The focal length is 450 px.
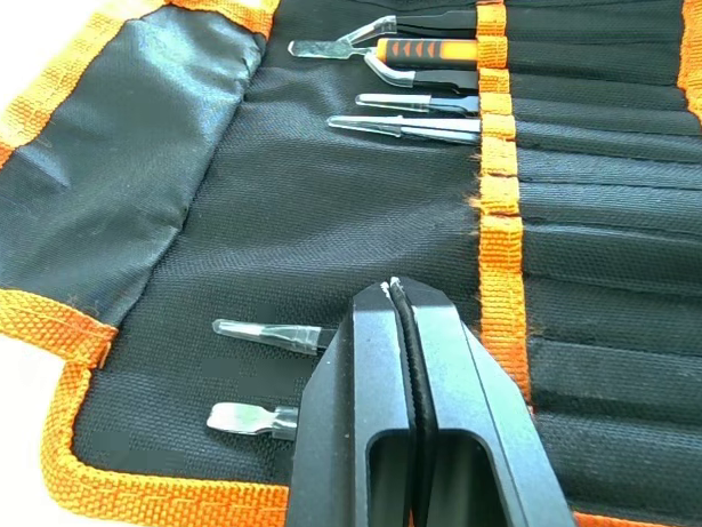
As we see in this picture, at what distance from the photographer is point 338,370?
70 millimetres

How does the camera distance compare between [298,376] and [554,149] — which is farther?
[554,149]

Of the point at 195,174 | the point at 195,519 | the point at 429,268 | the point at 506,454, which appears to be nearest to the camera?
the point at 506,454

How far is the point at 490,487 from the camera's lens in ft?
0.18

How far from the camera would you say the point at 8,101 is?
0.468 ft

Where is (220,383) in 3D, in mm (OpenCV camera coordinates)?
(-30, 28, 103)

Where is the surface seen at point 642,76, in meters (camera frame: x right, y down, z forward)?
(0.103, -0.066, 0.157)

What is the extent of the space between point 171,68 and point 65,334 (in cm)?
9.9

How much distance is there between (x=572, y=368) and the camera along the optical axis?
9.8 cm

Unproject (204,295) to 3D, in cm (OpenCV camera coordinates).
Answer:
(-3.7, 0.8, 11.3)

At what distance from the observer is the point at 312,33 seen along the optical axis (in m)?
0.18

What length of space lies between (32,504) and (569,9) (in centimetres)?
22.4

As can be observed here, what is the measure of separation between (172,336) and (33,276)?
0.04m

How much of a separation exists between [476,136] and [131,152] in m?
0.11

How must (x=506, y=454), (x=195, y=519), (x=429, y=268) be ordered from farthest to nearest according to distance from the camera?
1. (x=429, y=268)
2. (x=195, y=519)
3. (x=506, y=454)

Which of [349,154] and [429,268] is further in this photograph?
[349,154]

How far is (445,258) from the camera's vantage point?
11.4cm

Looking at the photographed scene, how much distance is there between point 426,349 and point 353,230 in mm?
63

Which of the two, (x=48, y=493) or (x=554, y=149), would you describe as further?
(x=554, y=149)

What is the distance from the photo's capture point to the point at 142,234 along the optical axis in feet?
0.40

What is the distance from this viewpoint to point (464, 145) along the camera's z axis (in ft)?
0.47

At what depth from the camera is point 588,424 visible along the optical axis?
0.09m

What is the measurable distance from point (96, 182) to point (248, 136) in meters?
0.05
